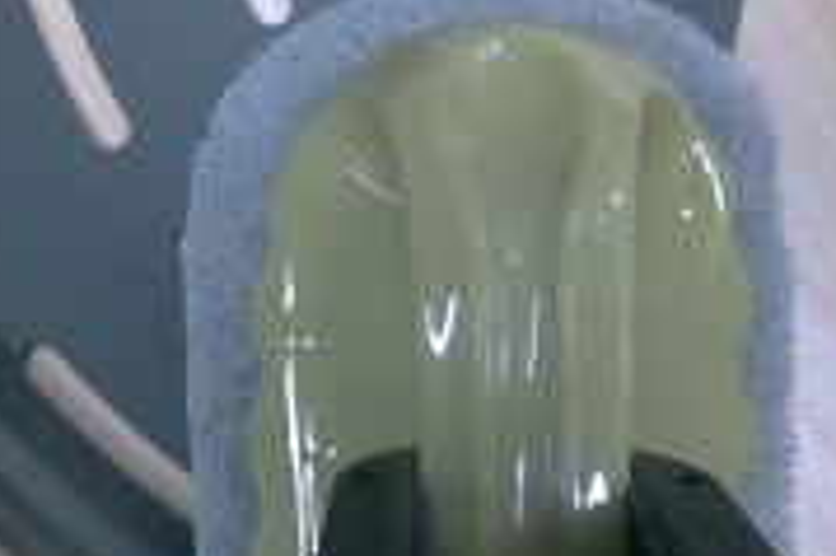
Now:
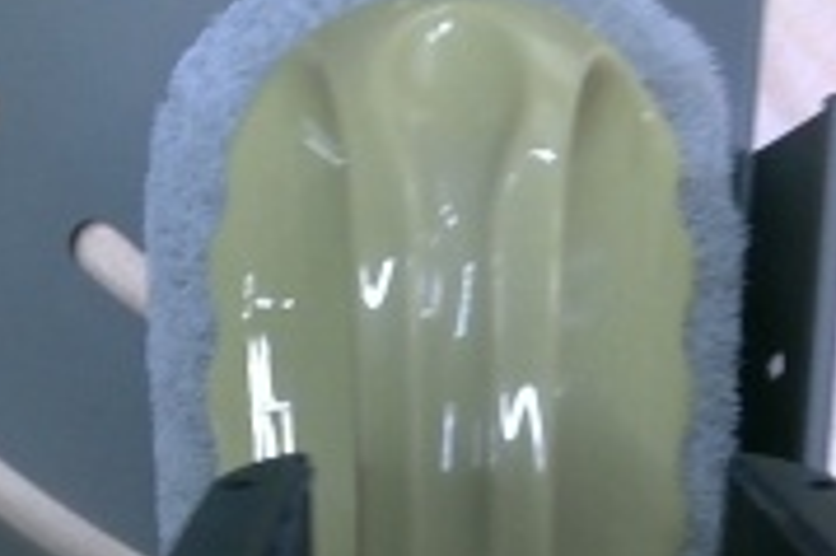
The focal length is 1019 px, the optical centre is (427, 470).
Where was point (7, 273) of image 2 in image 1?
[124, 256]
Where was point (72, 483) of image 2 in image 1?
[155, 423]
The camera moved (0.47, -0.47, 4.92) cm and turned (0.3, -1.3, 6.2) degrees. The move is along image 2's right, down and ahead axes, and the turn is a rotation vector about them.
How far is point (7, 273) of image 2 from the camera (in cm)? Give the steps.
In image 1: (124, 256)
Lens distortion: small
Without the rotation = (124, 256) rotated by (-0.3, 1.3, -6.2) degrees = (128, 295)
Disparity in x = 128 - 7 = 121 px
Pixels from centre = 128 - 427 = -299 px
Depth = (focal length * move right - pixels from centre * move ahead) / disparity = (1019 * 0.47 - (-299) * 4.92) / 121 = (478.93 - (-1471.08)) / 121 = 1950.01 / 121 = 16.1 cm
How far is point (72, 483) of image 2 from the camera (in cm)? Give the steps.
In image 1: (155, 423)
Lens distortion: small
Without the rotation = (155, 423) rotated by (-0.3, 1.3, -6.2) degrees = (176, 457)
Disparity in x = 176 - 72 = 104 px
Pixels from centre = 176 - 427 = -251 px
Depth = (focal length * move right - pixels from centre * move ahead) / disparity = (1019 * 0.47 - (-251) * 4.92) / 104 = (478.93 - (-1234.92)) / 104 = 1713.85 / 104 = 16.5 cm
